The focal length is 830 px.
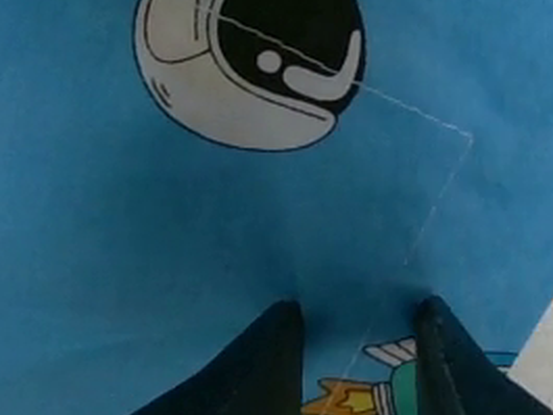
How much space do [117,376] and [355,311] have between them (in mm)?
46

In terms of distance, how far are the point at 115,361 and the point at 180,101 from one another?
0.168 ft

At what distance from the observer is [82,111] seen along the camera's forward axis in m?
0.14

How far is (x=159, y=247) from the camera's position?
0.479 ft

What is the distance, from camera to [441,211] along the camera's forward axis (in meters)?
0.14

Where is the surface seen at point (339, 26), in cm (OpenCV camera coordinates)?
(1.0, -2.8, 12.8)

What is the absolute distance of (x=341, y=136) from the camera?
135mm

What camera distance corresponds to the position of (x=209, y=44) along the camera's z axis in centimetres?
13.2

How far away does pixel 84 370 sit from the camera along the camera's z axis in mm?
157

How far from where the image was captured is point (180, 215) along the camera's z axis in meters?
0.14

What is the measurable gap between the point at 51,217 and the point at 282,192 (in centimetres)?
3.9

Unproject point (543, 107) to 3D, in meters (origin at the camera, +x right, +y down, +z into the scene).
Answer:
(0.043, -0.016, 0.129)

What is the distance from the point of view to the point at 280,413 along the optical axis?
0.387 feet

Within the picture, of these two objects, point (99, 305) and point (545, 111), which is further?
point (99, 305)

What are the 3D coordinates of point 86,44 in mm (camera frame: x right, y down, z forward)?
(-29, -25, 134)

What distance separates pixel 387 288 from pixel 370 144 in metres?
0.03

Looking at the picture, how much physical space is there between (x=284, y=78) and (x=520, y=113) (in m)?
0.04

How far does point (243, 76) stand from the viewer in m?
0.13

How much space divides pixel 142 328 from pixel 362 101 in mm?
57
